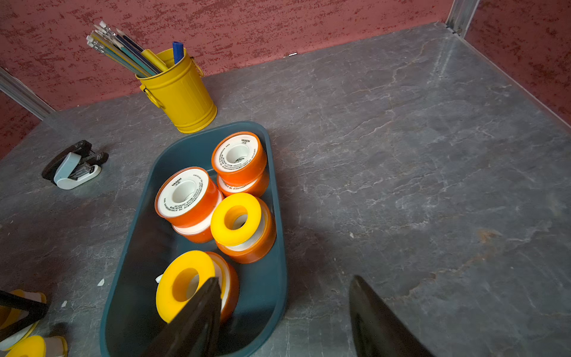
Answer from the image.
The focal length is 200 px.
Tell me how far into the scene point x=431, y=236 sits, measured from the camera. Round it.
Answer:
~21 cm.
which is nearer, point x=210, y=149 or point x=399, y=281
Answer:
Point x=399, y=281.
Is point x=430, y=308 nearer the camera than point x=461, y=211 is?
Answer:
Yes.
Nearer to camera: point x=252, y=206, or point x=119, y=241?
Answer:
Point x=252, y=206.
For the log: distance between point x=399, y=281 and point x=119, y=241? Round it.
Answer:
~37 cm.
